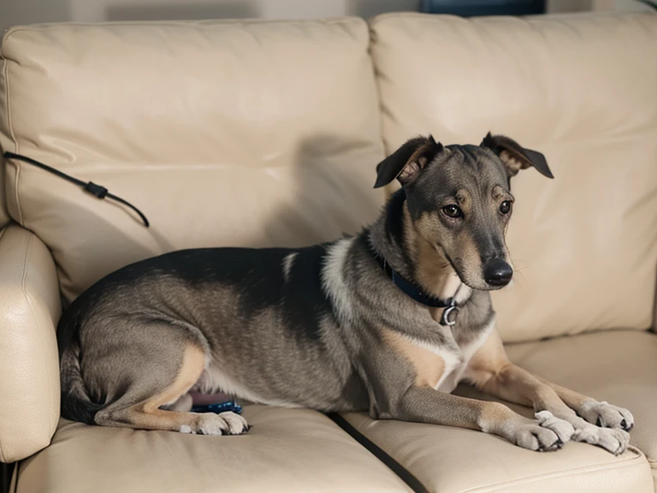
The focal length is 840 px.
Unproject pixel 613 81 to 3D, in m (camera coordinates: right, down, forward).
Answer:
(0.89, -0.52, 2.65)

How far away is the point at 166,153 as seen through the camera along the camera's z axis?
2.36 meters

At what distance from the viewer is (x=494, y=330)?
2249 millimetres

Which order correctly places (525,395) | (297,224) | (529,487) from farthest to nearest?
(297,224) > (525,395) > (529,487)

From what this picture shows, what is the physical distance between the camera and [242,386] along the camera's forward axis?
2.23 m

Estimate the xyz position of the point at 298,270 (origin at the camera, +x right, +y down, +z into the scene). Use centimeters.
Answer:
(-8, 6, 219)

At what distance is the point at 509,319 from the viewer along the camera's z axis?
2.54 metres

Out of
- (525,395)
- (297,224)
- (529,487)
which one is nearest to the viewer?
(529,487)

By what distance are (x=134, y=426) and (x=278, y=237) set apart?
2.39 ft

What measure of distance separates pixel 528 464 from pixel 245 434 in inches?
25.9

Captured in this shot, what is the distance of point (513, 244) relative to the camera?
255 cm

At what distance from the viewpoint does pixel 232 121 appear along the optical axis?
93.4 inches

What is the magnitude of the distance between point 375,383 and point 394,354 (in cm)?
9

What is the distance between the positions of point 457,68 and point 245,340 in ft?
3.39

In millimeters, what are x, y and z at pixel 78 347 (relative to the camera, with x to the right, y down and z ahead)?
(-624, 250, 2089)

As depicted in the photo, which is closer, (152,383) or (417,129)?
(152,383)

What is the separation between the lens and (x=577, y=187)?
260cm

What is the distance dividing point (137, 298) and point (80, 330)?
0.52 feet

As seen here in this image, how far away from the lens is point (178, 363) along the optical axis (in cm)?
207

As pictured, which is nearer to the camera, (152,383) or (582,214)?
(152,383)

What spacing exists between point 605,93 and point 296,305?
1221 millimetres

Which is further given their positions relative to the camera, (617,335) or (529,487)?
(617,335)

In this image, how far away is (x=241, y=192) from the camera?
7.91 feet
